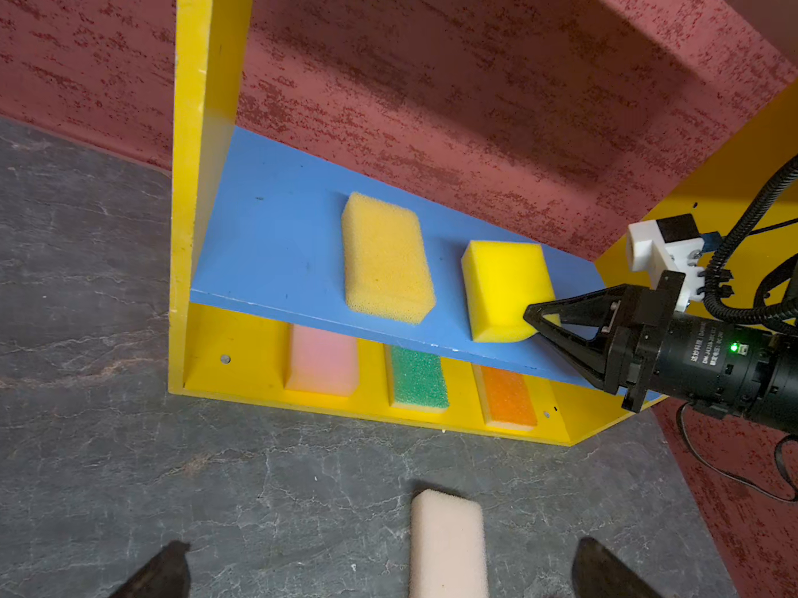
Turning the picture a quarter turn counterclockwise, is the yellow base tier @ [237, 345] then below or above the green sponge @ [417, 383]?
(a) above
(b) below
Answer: b
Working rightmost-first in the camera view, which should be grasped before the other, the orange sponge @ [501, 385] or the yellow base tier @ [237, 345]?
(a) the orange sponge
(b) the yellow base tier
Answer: a
